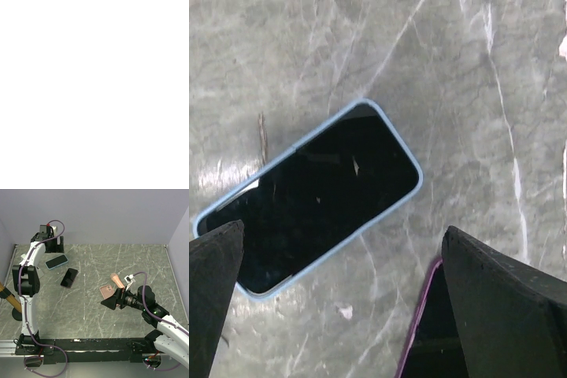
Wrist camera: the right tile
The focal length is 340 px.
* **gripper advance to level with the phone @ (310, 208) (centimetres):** 6
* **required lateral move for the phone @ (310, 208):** left
